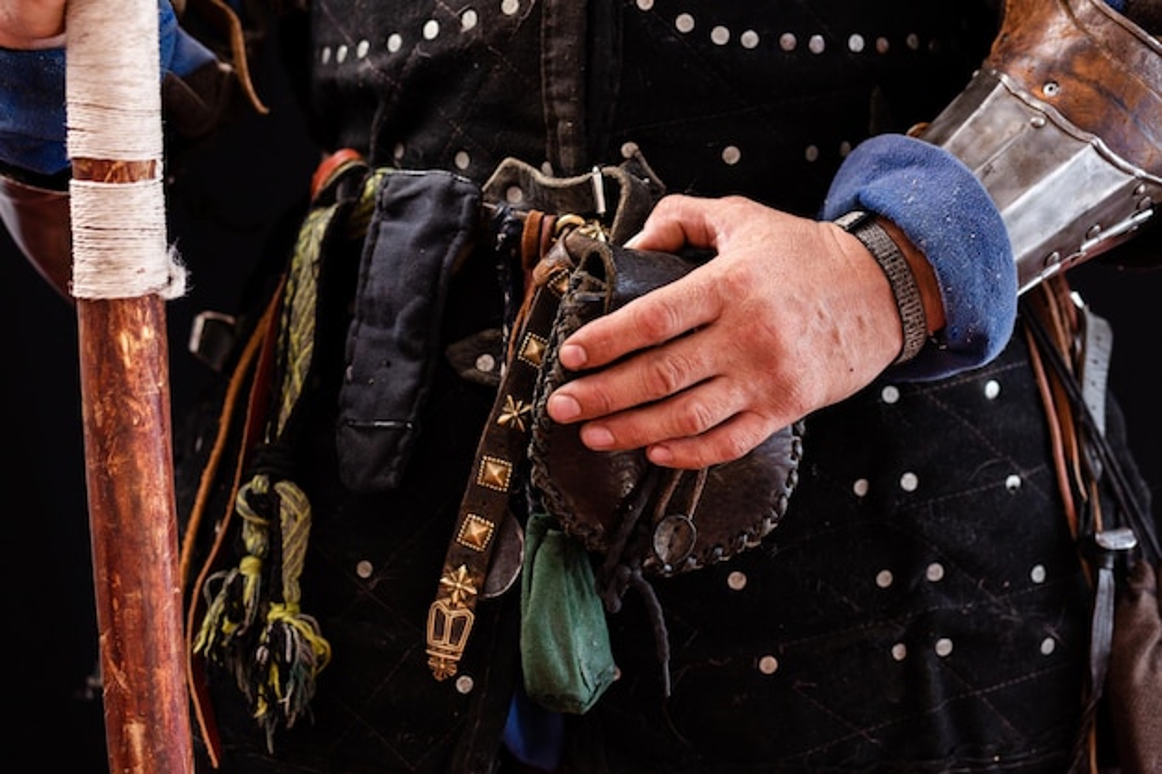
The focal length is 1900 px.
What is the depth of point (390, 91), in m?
0.995
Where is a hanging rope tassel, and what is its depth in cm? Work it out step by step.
Position in the image: (277, 518)
Endpoints: (266, 741), (322, 206)
Apparent span = sqrt((322 - 266)**2 + (741 - 206)**2) = 538 px
Physical span ~ 27.4 cm
Distance = focal length * physical span / apparent span = 1900 * 27.4 / 538 = 96.8 cm
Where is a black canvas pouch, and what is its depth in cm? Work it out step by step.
Position in the image: (400, 320)
Endpoints: (359, 490), (433, 171)
Apparent span = sqrt((433 - 359)**2 + (490 - 171)**2) = 327 px
Physical span ~ 16.3 cm
Distance = focal length * physical span / apparent span = 1900 * 16.3 / 327 = 94.7 cm
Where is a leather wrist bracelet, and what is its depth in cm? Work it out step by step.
Position in the image: (893, 275)
Endpoints: (860, 210), (923, 346)
Apparent span = sqrt((923 - 860)**2 + (346 - 210)**2) = 150 px
Physical span ~ 6.8 cm
Distance = focal length * physical span / apparent span = 1900 * 6.8 / 150 = 86.1 cm
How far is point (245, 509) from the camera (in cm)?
97.0
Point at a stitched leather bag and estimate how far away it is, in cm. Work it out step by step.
Position in the image: (630, 479)
Endpoints: (559, 242), (693, 568)
Apparent span = sqrt((693 - 559)**2 + (568 - 242)**2) = 352 px
Physical span ~ 16.1 cm
Distance = focal length * physical span / apparent span = 1900 * 16.1 / 352 = 86.9 cm
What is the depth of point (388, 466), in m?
0.942
